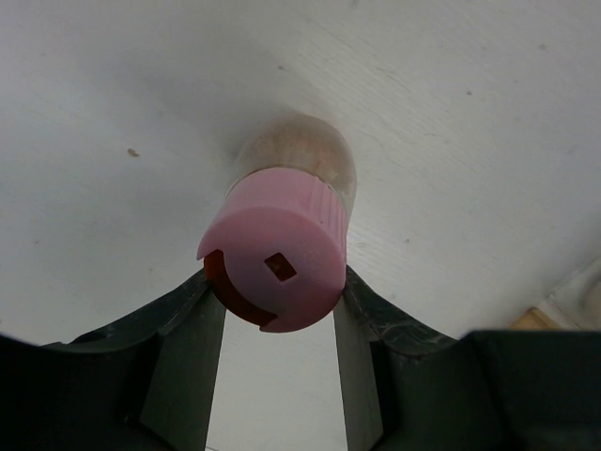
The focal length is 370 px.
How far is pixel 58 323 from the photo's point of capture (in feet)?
0.871

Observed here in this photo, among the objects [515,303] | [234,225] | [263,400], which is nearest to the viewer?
[234,225]

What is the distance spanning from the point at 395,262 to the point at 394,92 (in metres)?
0.113

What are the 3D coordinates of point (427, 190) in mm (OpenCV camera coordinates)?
(88, -25, 240)

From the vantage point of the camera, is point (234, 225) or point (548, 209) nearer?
point (234, 225)

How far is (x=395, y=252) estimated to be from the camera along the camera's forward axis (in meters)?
0.256

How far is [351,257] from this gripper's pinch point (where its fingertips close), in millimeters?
116

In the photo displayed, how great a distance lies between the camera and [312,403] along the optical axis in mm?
305

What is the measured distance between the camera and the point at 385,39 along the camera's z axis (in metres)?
0.206

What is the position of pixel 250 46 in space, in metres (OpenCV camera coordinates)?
(-0.024, -0.101, 0.204)

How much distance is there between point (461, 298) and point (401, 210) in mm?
88

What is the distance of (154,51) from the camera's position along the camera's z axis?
20.2cm

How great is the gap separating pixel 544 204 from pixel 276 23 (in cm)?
20.9

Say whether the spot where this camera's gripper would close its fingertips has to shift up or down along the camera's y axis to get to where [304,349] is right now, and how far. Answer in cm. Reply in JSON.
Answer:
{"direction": "down", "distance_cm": 7.6}

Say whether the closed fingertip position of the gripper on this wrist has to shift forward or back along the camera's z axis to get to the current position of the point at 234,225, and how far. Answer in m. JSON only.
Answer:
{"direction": "back", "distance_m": 0.038}

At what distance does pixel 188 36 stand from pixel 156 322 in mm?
174

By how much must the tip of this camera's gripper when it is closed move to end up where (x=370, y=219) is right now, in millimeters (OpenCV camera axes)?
(57, -23, 97)

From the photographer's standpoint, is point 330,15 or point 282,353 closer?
point 330,15

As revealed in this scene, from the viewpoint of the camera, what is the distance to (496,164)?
0.236m

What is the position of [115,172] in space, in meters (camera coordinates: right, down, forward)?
(-0.110, -0.035, 0.227)

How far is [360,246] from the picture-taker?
0.830 ft

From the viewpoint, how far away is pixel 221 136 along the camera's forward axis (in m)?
0.221

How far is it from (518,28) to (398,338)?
0.217 m

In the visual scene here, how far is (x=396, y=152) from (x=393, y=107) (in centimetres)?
2.7

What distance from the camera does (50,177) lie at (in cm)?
22.6

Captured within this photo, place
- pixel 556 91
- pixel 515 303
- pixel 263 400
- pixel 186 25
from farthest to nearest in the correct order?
pixel 263 400 > pixel 515 303 > pixel 556 91 > pixel 186 25

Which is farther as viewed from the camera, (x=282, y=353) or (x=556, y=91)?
(x=282, y=353)
